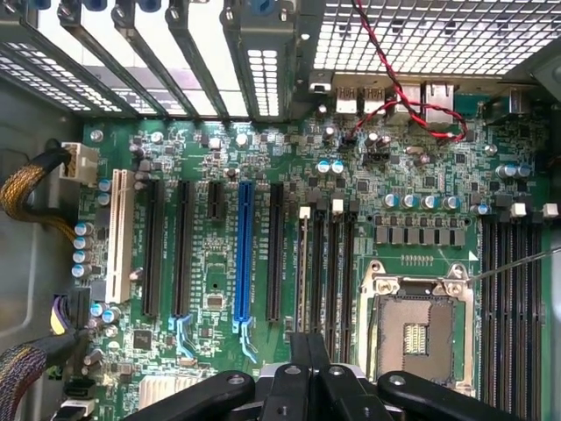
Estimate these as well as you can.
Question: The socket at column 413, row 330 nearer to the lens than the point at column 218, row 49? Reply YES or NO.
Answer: NO.

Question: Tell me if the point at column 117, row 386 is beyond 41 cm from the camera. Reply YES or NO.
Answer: NO.

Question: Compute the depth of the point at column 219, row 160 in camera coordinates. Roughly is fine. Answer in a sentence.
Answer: The point at column 219, row 160 is at a depth of 24 cm.

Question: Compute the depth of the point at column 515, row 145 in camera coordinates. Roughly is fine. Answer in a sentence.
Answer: From the viewpoint of this photo, the point at column 515, row 145 is 24 cm away.

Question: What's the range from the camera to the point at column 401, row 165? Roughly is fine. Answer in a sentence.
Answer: The point at column 401, row 165 sits 24 cm from the camera.

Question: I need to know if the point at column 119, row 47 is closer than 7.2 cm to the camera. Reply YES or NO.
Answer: NO.

